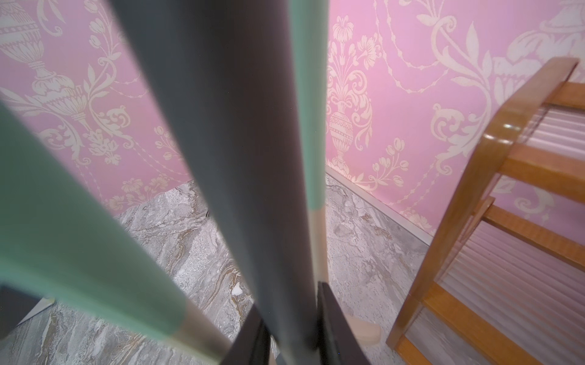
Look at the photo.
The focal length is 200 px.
Query: Estimate how far from the lens the spot at (69, 339) is.
(A) 0.222 m
(B) 0.336 m
(C) 0.508 m
(D) 0.147 m
Result: B
Query: how far away is the spot at (380, 27) from the camera in this shot
(A) 0.205 m
(B) 0.133 m
(C) 0.489 m
(D) 0.316 m
Result: D
Query: How far away from the viewer does the spot at (516, 346) sit?
(A) 0.141 m
(B) 0.031 m
(C) 0.066 m
(D) 0.014 m
Result: A
Query: Range to the spot at (392, 292)?
(A) 0.325 m
(B) 0.496 m
(C) 0.212 m
Result: A
Query: i need the depth for the spot at (513, 223)
(A) 0.338 m
(B) 0.209 m
Result: B
Query: Estimate the distance from the camera to the spot at (355, 100).
(A) 0.419 m
(B) 0.862 m
Result: A
